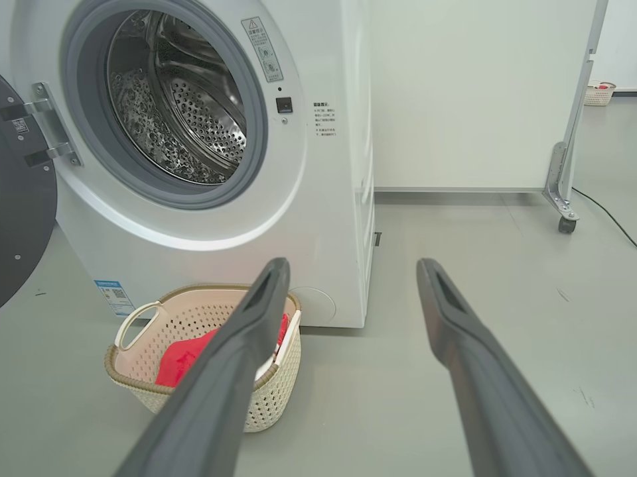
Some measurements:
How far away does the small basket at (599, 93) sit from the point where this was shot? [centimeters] It's 216.4 centimeters away.
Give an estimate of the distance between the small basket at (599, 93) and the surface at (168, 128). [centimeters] Straight line: 286.1 centimeters.
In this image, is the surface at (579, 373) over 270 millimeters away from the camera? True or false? true
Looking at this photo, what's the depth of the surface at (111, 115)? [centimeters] Approximately 55.5 centimeters.
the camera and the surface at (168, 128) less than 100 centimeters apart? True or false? true
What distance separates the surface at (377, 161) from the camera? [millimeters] I'd say 1050 millimeters.
